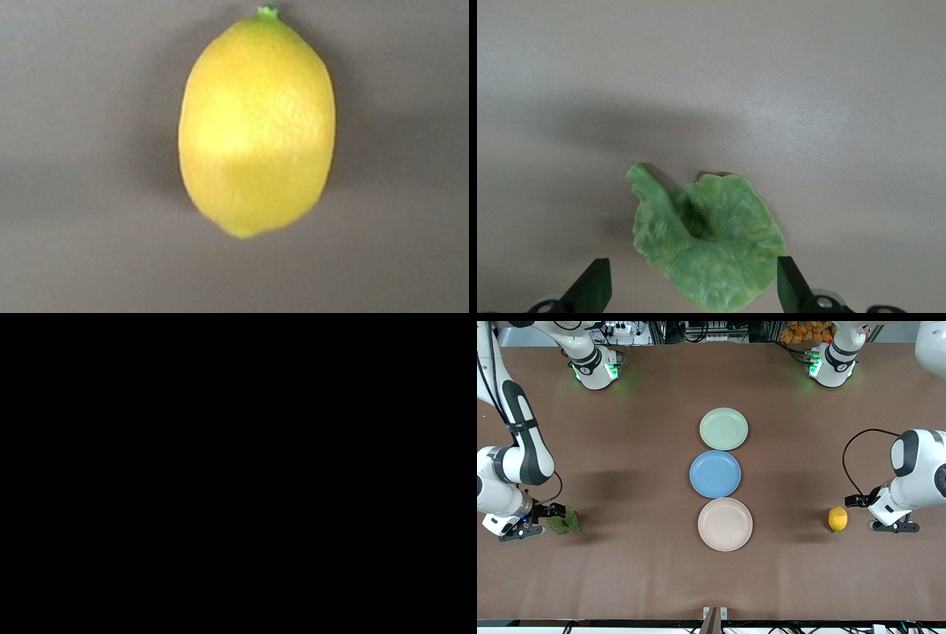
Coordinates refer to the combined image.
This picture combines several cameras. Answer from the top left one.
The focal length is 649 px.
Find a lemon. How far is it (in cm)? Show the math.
Position in the image: (257, 124)
Opposite edges: (257, 11), (257, 235)
Size in the image = 235 − 11 = 224 px
Physical size ≈ 9.1 cm
Distance from the camera = focal length × physical size / size in the image = 649 × 9.1 / 224 = 26.4 cm
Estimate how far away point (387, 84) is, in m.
0.295
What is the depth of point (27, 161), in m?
0.301
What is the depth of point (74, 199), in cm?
30.5
